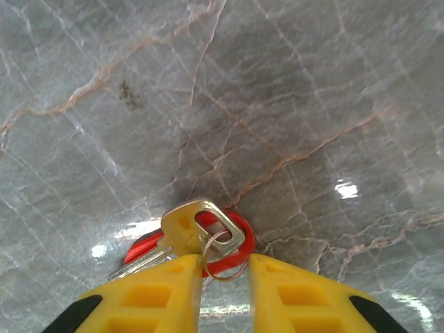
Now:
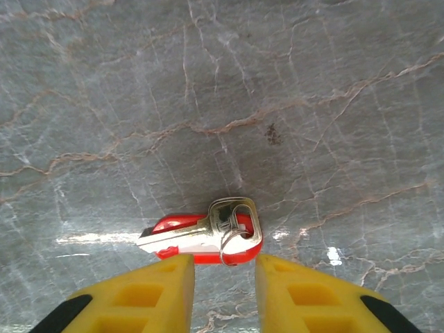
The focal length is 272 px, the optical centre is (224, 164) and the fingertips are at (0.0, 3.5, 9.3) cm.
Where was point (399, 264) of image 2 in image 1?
[365, 239]
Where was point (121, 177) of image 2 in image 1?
out of view
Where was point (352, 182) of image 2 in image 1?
[260, 136]
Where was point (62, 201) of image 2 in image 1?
out of view
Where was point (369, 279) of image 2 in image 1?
[326, 263]
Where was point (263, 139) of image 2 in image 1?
[121, 105]
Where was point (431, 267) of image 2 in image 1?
[415, 236]
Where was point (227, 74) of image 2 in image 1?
[43, 28]
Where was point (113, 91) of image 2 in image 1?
out of view
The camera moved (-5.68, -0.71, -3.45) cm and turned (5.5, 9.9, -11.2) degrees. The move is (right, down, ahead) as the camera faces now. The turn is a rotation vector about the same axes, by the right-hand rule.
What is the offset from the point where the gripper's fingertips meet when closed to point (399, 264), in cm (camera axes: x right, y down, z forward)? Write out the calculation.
Same point in image 1: (365, 239)
Lens distortion: small
Without the rotation = (365, 239) rotated by (-5.5, -9.9, 11.2) degrees = (295, 283)
Parallax in x = 295 − 399 = -104 px
Pixels from centre = 295 − 224 = 71 px
Depth = (focal length × move right − pixels from centre × move ahead) / parallax = (272 × (-5.68) − 71 × (-3.45)) / (-104) = (-1544.96 − (-244.95)) / (-104) = -1300.01 / (-104) = 12.5 cm
Right of the camera ≈ 8.2 cm
Down from the camera ≈ 4.7 cm
Offset = (right, down, depth) − fingertips = (8.2, 4.7, 12.5) − (0.0, 3.5, 9.3) = (8.2, 1.2, 3.2) cm
Would closing now pinch that exact spot? no
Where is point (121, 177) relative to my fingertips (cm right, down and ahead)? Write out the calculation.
Same point in image 1: out of view, so can't triangulate
Depth ≈ 11.4 cm
Right of the camera = (x − centre x) × depth / focal length = (121 − 224) × 11.4 / 272 = -4.3 cm
Down from the camera = (y − centre y) × depth / focal length = (177 − 164) × 11.4 / 272 = 0.5 cm
Offset = (right, down, depth) − fingertips = (-4.3, 0.5, 11.4) − (0.0, 3.5, 9.3) = (-4.3, -3.0, 2.1) cm
Would closing now pinch that exact spot? no
